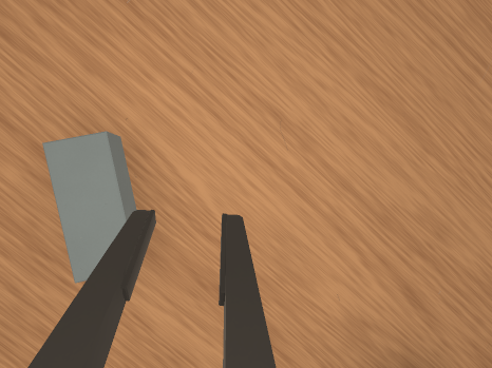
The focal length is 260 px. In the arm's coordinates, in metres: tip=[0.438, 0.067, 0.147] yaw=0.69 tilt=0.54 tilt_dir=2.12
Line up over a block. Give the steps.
Block: pixel (90, 195)
Going straight down, the gripper lands at: (192, 195)
Offset right in the picture ≈ -0.050 m
Offset up in the picture ≈ 0.001 m
Picture right, in the arm's axes = (cos(yaw), sin(yaw)) = (cos(0.69), sin(0.69)) = (0.771, 0.637)
Picture up, in the arm's axes = (-sin(yaw), cos(yaw)) = (-0.637, 0.771)
Move = offset right * picture right + offset up * picture up = -0.050 * (0.771, 0.637) + 0.001 * (-0.637, 0.771) = (-0.039, -0.031) m
Target = tip + move = (0.438, 0.067) + (-0.039, -0.031) = (0.399, 0.036) m
Distance to move = sqrt((-0.039)^2 + (-0.031)^2) = 0.050 m
Lined up before the move (within 0.02 m)? 0.050 >= 0.02, so no
